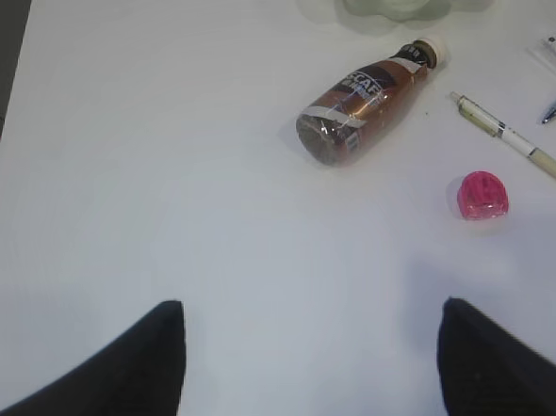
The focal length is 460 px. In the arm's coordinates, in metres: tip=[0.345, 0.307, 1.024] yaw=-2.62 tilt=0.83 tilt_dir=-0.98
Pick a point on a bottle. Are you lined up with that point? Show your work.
Bottle: pixel (335, 127)
Going straight down, the gripper lands at: (331, 403)
Offset right in the picture ~ 0.009 m
Offset up in the picture ~ 0.212 m
Picture right, in the arm's axes = (cos(yaw), sin(yaw)) = (cos(-2.62), sin(-2.62)) = (-0.867, -0.498)
Picture up, in the arm's axes = (-sin(yaw), cos(yaw)) = (0.498, -0.867)
Move = offset right * picture right + offset up * picture up = 0.009 * (-0.867, -0.498) + 0.212 * (0.498, -0.867) = (0.098, -0.188) m
New position = tip + move = (0.345, 0.307) + (0.098, -0.188) = (0.443, 0.119) m
Distance to move = sqrt(0.098**2 + (-0.188)**2) = 0.212 m
Lined up (within 0.02 m)? 0.212 >= 0.02, so no
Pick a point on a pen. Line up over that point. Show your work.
Pen: pixel (469, 110)
Going straight down, the gripper lands at: (331, 403)
Offset right in the picture ~ 0.135 m
Offset up in the picture ~ 0.258 m
Picture right, in the arm's axes = (cos(yaw), sin(yaw)) = (cos(-2.62), sin(-2.62)) = (-0.867, -0.498)
Picture up, in the arm's axes = (-sin(yaw), cos(yaw)) = (0.498, -0.867)
Move = offset right * picture right + offset up * picture up = 0.135 * (-0.867, -0.498) + 0.258 * (0.498, -0.867) = (0.011, -0.291) m
New position = tip + move = (0.345, 0.307) + (0.011, -0.291) = (0.356, 0.016) m
Distance to move = sqrt(0.011**2 + (-0.291)**2) = 0.291 m
Lined up before the move (within 0.02 m)? 0.291 >= 0.02, so no
